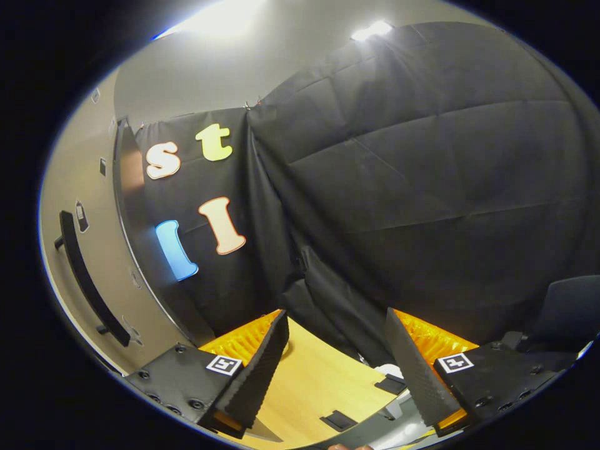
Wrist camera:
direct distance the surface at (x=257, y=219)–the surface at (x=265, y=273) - 33.5 centimetres.
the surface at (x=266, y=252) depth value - 105.6 centimetres.
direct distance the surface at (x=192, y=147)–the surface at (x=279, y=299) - 108.8 centimetres.
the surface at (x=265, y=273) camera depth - 106.5 centimetres.
